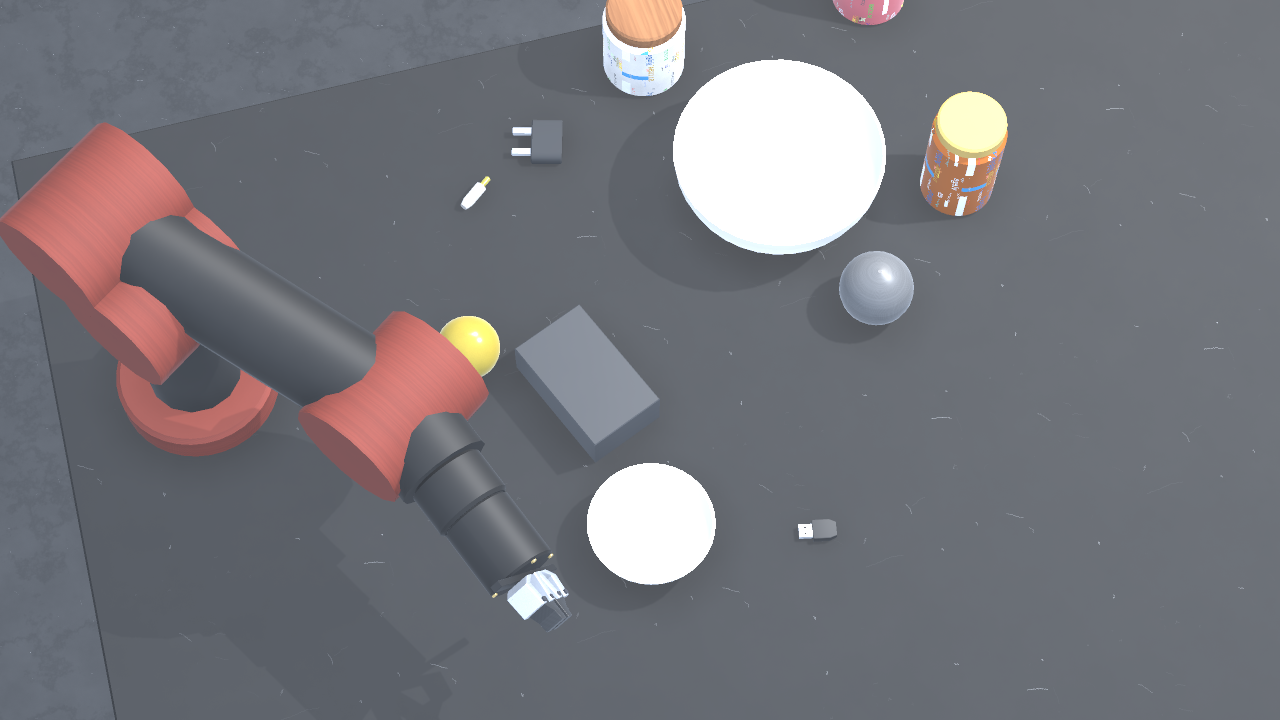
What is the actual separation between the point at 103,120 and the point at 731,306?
122.9 centimetres

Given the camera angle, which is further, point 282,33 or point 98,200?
point 282,33

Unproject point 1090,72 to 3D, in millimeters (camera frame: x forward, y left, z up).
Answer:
(2238, -429, 274)

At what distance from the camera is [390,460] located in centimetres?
187.2

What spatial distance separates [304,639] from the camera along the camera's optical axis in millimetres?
2005

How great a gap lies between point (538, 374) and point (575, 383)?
0.034 meters

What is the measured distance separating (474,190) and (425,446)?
1.221ft

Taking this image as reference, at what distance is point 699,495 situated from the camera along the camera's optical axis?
203.2cm

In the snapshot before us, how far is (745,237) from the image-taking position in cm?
208.1

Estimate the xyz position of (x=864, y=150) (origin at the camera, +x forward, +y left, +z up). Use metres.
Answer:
(2.158, -0.206, 0.192)

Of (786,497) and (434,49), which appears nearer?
(786,497)

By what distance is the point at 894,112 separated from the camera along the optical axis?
2.220 m

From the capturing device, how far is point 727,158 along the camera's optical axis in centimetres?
219.0

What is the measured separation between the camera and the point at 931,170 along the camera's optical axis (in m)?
2.127

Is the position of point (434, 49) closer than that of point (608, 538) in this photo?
No

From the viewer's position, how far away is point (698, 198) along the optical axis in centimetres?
215.0

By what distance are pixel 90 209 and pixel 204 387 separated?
233mm
